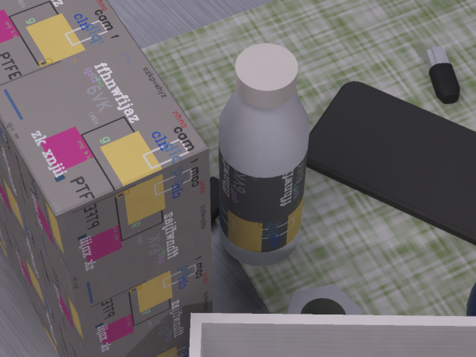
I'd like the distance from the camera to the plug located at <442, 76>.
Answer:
70.9 centimetres.
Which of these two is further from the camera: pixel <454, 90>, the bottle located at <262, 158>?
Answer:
Pixel <454, 90>.
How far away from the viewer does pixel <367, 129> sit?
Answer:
69.0 centimetres.
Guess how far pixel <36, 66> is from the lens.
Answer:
44.1 centimetres.
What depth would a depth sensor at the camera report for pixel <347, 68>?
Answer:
73.0 centimetres.
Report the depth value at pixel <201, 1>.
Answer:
76.6 centimetres.
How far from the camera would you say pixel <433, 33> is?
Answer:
74.8 centimetres.
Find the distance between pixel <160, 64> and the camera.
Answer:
73.1 centimetres.
